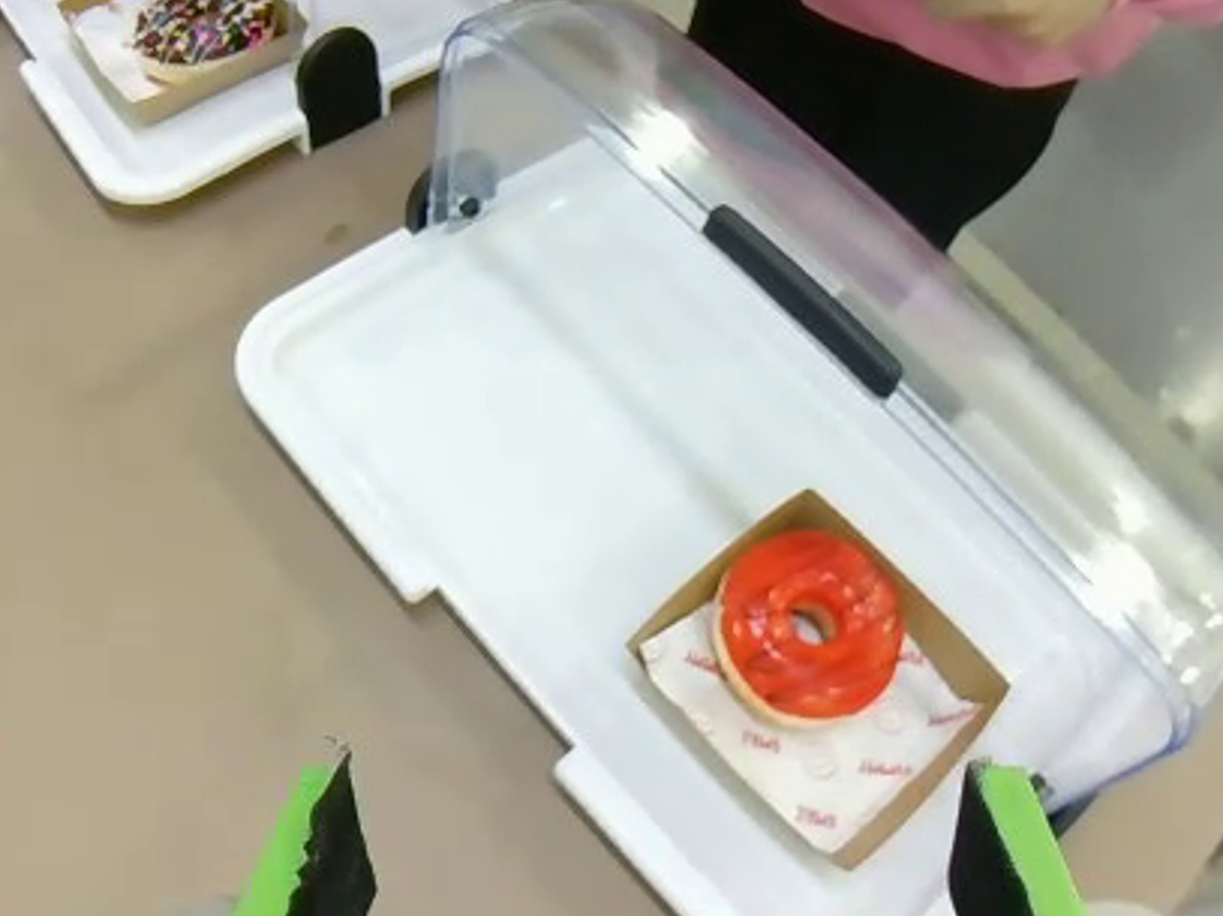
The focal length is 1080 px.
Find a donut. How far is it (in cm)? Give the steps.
Position in the image: (806, 632)
Endpoints: (809, 530), (809, 725)
Span in pixels = 725 - 530 = 195 px
True span ≈ 9.4 cm
Depth = focal length × true span / span in pixels = 1080 × 9.4 / 195 = 52.1 cm
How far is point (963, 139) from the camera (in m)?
0.877
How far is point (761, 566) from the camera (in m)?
0.505
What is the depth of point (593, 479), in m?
0.546
